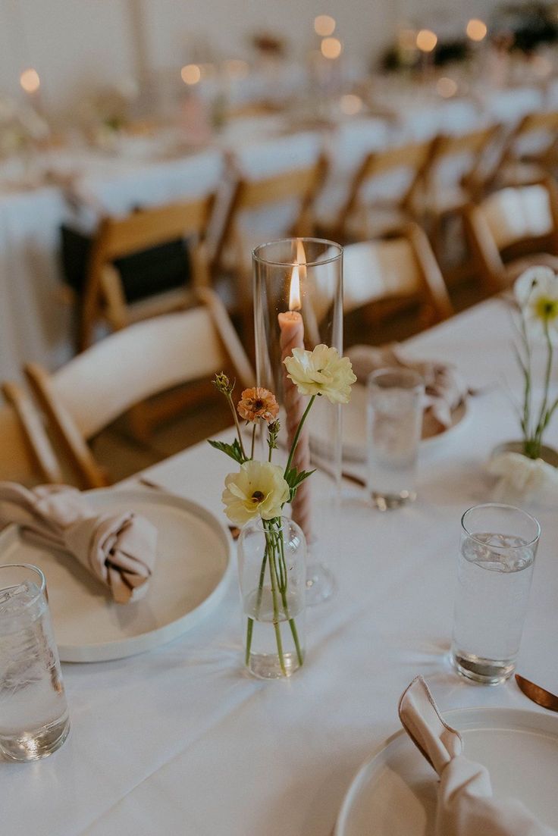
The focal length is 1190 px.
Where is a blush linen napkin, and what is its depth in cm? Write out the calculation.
Position in the image: (431, 375)
Edge pixels: (353, 345), (458, 405)
Apparent size = √((458 - 353)² + (405 - 345)²) = 121 px
Actual size ≈ 13.1 cm
Distance = focal length · actual size / apparent size = 1190 · 13.1 / 121 = 128.8 cm
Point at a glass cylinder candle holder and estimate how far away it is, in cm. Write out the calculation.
Position in the image: (288, 329)
Edge pixels: (290, 238), (323, 599)
Apparent size = √((323 - 290)² + (599 - 238)²) = 363 px
Actual size ≈ 29.8 cm
Distance = focal length · actual size / apparent size = 1190 · 29.8 / 363 = 97.7 cm
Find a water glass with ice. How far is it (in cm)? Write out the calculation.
Position in the image: (493, 590)
Edge pixels: (481, 681), (503, 505)
Apparent size = √((503 - 481)² + (681 - 505)²) = 177 px
Actual size ≈ 14.1 cm
Distance = focal length · actual size / apparent size = 1190 · 14.1 / 177 = 94.8 cm
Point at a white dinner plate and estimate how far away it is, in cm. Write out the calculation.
Position in the image: (358, 427)
Edge pixels: (310, 430), (462, 422)
Apparent size = √((462 - 310)² + (430 - 422)²) = 152 px
Actual size ≈ 16.3 cm
Distance = focal length · actual size / apparent size = 1190 · 16.3 / 152 = 127.6 cm
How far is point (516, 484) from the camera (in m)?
1.134
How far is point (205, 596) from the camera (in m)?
1.033
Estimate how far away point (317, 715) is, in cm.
93.4
